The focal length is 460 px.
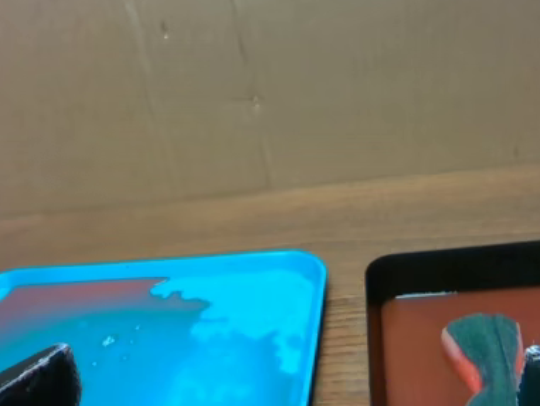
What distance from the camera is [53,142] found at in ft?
2.33

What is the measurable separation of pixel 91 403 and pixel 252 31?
1.456 feet

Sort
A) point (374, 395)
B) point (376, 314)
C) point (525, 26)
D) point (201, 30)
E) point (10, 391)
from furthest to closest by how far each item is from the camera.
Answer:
point (201, 30)
point (525, 26)
point (376, 314)
point (374, 395)
point (10, 391)

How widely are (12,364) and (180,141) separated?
351 millimetres

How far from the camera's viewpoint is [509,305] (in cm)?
34.9

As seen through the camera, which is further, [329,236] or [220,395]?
[329,236]

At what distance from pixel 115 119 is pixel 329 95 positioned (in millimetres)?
309

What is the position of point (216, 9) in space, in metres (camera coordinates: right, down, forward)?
(-0.066, -0.241, 0.575)

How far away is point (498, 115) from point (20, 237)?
67.8 cm

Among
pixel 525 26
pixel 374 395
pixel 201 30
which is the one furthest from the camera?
pixel 201 30

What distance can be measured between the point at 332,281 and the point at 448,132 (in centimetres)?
27.7

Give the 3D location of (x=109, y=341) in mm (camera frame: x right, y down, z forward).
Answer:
(-142, 123, 418)

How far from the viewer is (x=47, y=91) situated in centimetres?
67.5

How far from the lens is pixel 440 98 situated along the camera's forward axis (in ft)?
1.84

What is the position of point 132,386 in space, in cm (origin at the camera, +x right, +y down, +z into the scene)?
(-10.5, 14.2, 36.1)

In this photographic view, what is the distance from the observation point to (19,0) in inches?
24.61

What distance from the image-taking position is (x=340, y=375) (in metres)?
0.33

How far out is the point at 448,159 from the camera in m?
0.59

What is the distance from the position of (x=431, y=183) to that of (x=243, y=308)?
30.2 cm

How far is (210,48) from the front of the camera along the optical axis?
1.962ft

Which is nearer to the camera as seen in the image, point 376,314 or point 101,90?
point 376,314

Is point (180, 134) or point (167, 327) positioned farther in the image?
point (180, 134)

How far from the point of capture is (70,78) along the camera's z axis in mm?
658
